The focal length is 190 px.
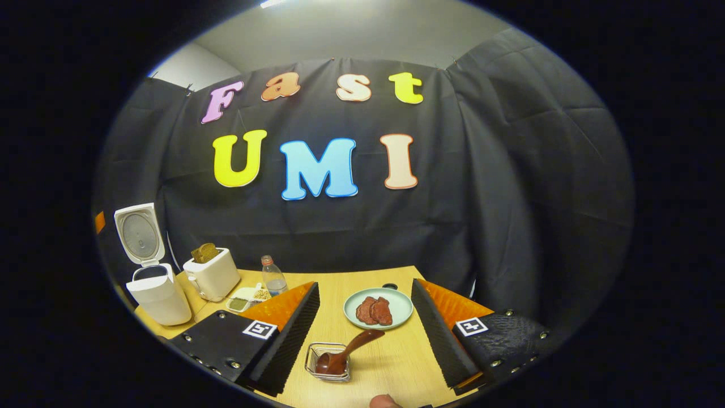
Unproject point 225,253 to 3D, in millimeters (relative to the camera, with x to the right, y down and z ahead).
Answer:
(-524, 196, 521)

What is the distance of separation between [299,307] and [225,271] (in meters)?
0.647

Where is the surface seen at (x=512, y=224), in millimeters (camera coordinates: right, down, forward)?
(662, 83, 600)

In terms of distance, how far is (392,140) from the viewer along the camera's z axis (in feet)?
2.696

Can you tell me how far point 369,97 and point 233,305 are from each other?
1211mm

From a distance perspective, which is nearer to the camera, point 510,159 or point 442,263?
point 510,159

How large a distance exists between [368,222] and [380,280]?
30.3 centimetres

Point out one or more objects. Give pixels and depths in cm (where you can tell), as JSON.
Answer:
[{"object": "wooden spoon", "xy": [345, 351]}, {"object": "bottle", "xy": [274, 277], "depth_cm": 40.4}, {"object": "plate", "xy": [402, 304], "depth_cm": 43.9}]

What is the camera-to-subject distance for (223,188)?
0.714 meters

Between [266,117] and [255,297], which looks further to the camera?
[266,117]

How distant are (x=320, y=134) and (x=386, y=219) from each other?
0.548 m

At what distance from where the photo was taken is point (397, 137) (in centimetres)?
82.4

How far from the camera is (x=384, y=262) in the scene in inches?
32.52

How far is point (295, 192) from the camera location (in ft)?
2.547

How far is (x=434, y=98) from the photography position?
0.834 m

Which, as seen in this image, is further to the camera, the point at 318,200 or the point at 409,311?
the point at 318,200

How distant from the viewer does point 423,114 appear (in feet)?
2.758

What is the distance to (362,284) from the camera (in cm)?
59.4
